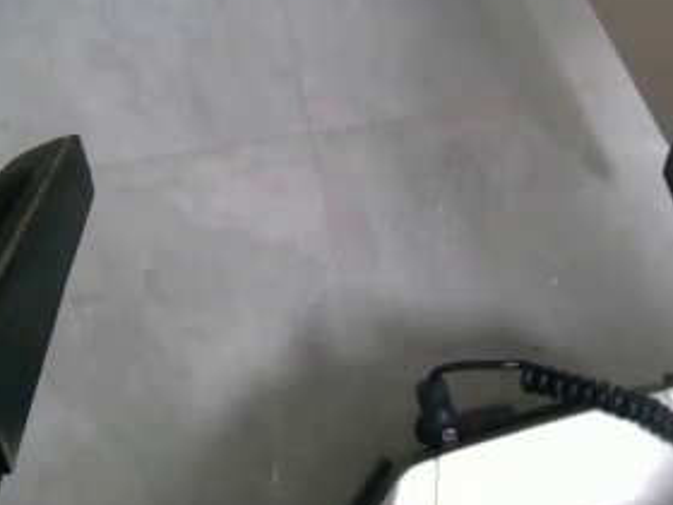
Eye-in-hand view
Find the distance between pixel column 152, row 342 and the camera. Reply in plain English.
Relative to the camera, pixel column 152, row 342 sits at a depth of 73.7 cm.
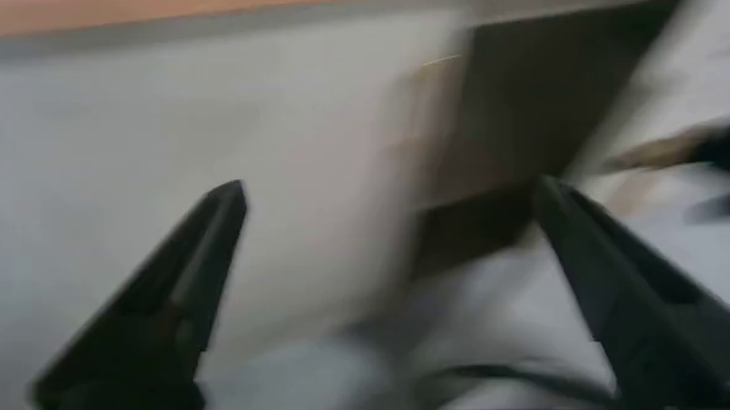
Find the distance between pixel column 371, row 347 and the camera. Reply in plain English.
Relative to the camera, pixel column 371, row 347 sits at a depth of 84.1 cm.
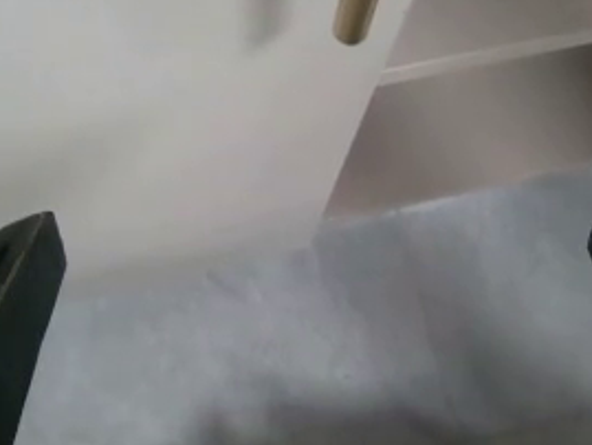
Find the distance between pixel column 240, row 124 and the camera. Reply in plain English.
Relative to the camera, pixel column 240, row 124 sits at a depth of 37.9 cm.
